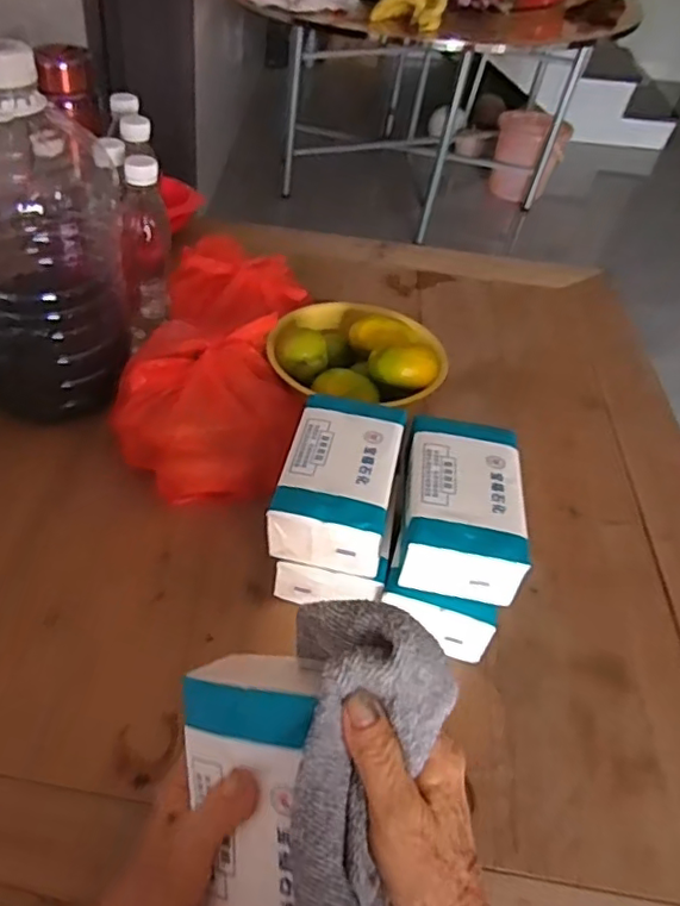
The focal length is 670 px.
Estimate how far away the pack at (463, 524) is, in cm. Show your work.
Opposite edges: (462, 422), (463, 600)
Actual size ≈ 14.8 cm
Size in pixels = √((463 − 462)² + (600 − 422)²) = 178 px
Distance from the camera = focal length × actual size ÷ size in pixels = 670 × 14.8 ÷ 178 = 55.7 cm
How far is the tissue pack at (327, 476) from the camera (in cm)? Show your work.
Opposite edges: (349, 401), (321, 569)
Actual size ≈ 14.6 cm
Size in pixels = √((349 − 321)² + (569 − 401)²) = 170 px
Distance from the camera = focal length × actual size ÷ size in pixels = 670 × 14.6 ÷ 170 = 57.5 cm
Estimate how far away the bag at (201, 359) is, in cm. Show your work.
Opposite edges: (206, 236), (206, 502)
Actual size ≈ 29.8 cm
Size in pixels = 502 − 236 = 266 px
Distance from the camera = focal length × actual size ÷ size in pixels = 670 × 29.8 ÷ 266 = 75.1 cm
